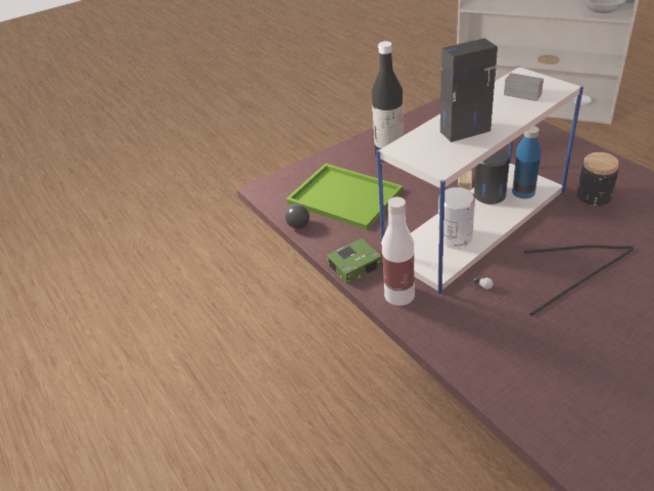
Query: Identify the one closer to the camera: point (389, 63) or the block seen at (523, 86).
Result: The block seen at (523, 86)
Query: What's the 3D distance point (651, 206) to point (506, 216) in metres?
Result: Around 0.34 m
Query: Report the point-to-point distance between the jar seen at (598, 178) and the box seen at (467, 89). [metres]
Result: Around 0.44 m
